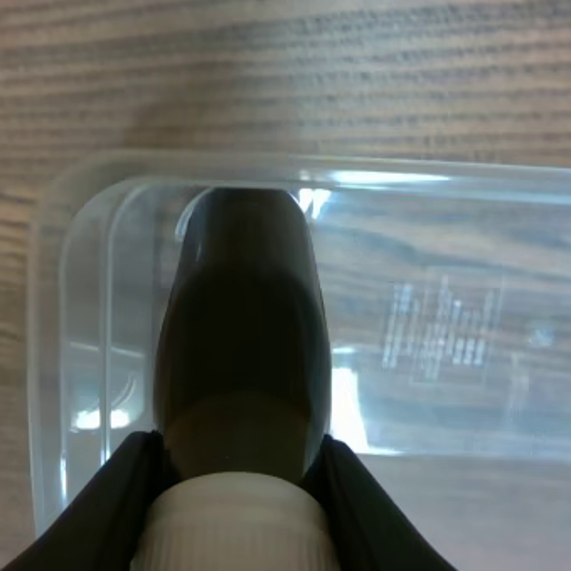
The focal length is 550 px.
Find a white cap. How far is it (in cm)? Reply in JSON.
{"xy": [234, 521], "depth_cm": 6.9}
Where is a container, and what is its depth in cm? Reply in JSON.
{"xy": [548, 293], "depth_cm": 20.8}
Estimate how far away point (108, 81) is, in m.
0.189
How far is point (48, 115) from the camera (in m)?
0.192
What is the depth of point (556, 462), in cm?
22.8
